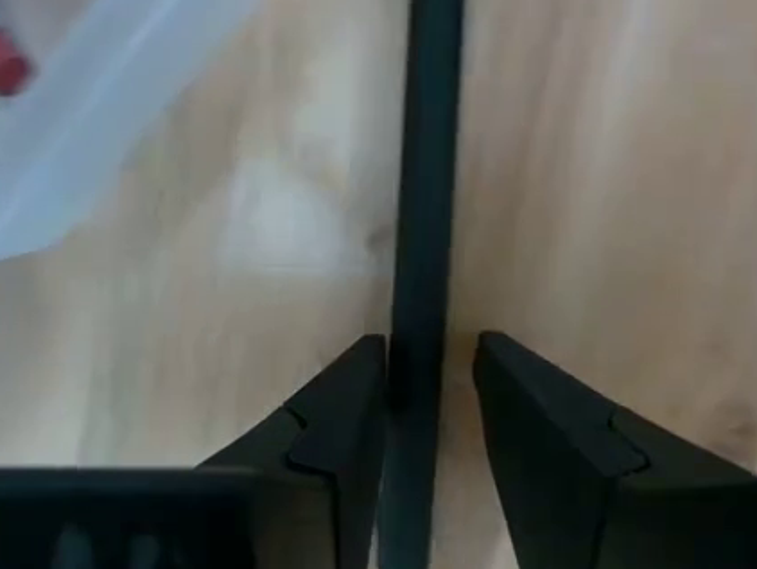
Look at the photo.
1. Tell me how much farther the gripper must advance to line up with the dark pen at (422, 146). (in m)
0.009 meters.
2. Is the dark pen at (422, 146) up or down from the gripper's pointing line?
Up.
